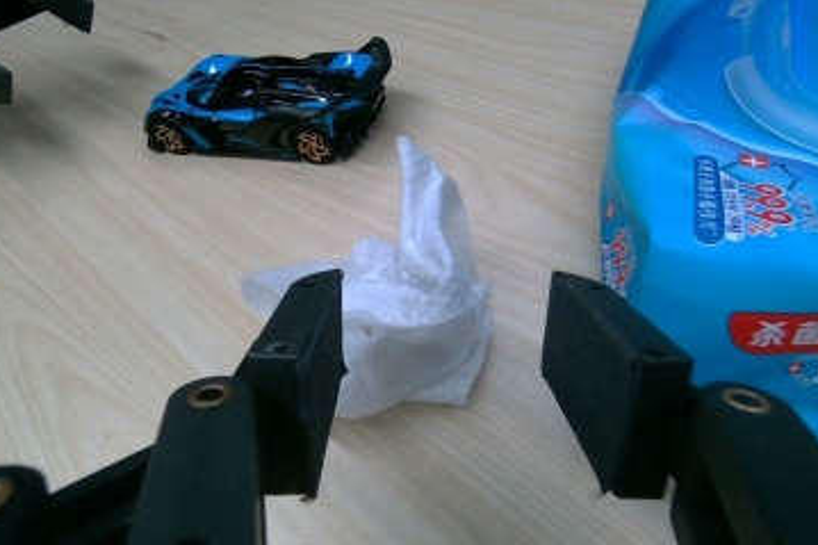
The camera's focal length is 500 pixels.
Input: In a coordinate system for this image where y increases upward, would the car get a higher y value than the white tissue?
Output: yes
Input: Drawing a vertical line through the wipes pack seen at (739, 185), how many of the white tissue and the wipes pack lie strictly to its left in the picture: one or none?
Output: one
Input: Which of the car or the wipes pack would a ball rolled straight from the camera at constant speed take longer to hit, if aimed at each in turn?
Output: the car
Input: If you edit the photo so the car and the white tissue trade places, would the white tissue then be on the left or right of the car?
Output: left
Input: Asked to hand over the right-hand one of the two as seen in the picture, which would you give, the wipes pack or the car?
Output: the wipes pack
